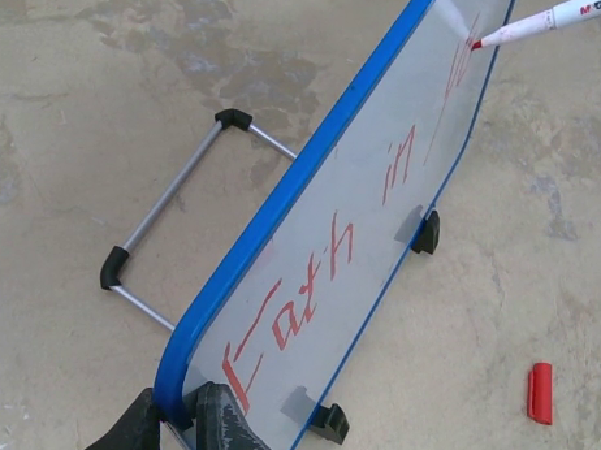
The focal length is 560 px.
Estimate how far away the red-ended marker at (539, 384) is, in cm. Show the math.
Real size: about 4.1 cm
Edges: (539, 363), (539, 423)
Size in pixels = 423 - 363 = 60 px
Depth = focal length * real size / size in pixels = 560 * 4.1 / 60 = 38.3 cm
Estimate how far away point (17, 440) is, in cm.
29.6
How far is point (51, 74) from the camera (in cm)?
35.5
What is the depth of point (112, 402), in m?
0.313
